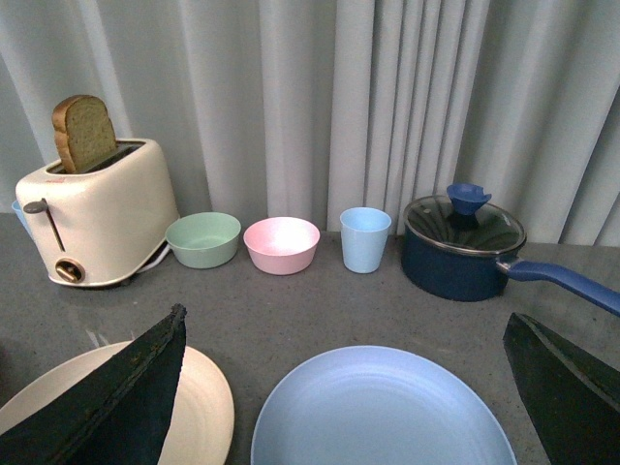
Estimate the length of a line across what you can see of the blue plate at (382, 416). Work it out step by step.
True size ~ 20.9 cm
Edges: (263, 405), (485, 405)
Apparent size = 485 - 263 = 222 px
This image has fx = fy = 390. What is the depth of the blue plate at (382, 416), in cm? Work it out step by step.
Depth = focal length * true size / apparent size = 390 * 20.9 / 222 = 36.7 cm
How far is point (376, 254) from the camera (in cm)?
56.6
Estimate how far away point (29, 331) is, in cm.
47.4
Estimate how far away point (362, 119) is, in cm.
56.8
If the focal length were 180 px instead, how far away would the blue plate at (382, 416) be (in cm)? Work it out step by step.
Depth = focal length * true size / apparent size = 180 * 20.9 / 222 = 16.9 cm
